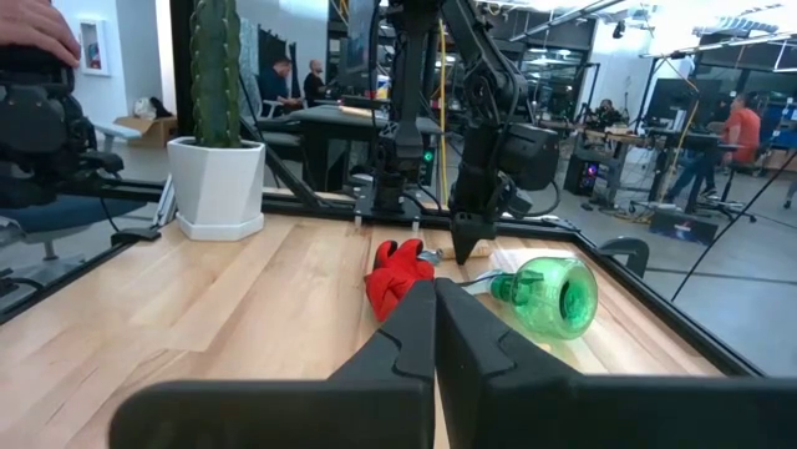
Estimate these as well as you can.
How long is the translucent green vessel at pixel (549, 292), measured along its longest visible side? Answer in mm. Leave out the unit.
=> 121
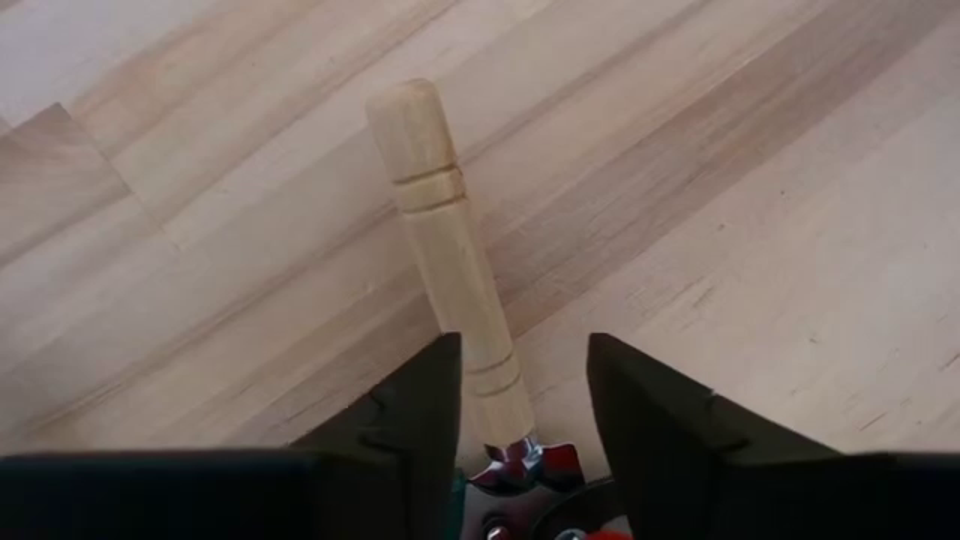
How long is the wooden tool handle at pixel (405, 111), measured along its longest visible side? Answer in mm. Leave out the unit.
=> 93
